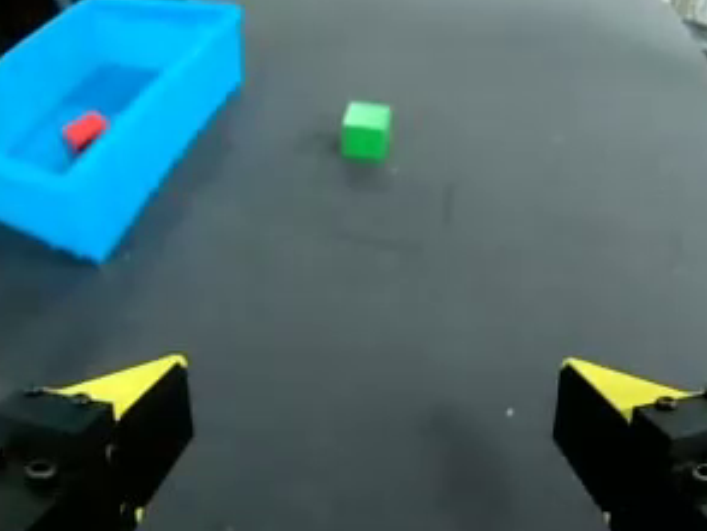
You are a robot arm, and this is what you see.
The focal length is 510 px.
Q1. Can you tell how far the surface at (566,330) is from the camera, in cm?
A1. 27.3 cm

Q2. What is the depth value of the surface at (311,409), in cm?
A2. 23.9 cm

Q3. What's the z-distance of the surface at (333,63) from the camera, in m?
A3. 0.445 m

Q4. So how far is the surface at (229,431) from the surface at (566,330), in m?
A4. 0.189 m

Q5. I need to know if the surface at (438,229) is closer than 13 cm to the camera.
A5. No

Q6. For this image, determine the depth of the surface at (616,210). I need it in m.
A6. 0.337 m

